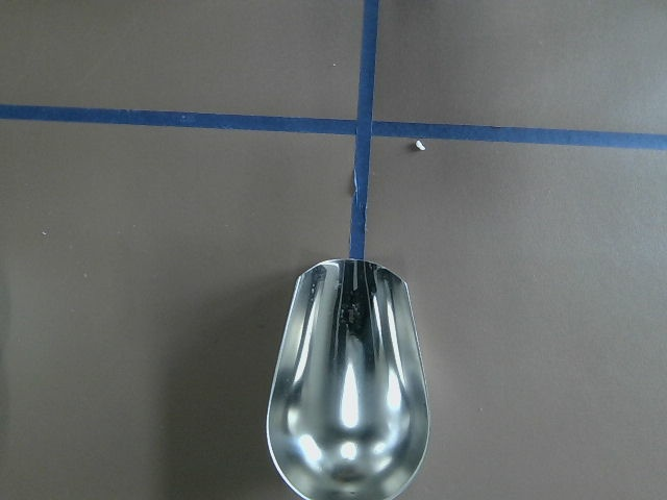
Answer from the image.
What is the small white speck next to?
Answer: The crossing of the blue lines
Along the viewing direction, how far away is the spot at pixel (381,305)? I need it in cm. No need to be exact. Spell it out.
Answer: thirty-one centimetres
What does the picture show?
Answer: A shiny metal scoop is seen from above over a brownish-grey surface marked with crossing blue lines.
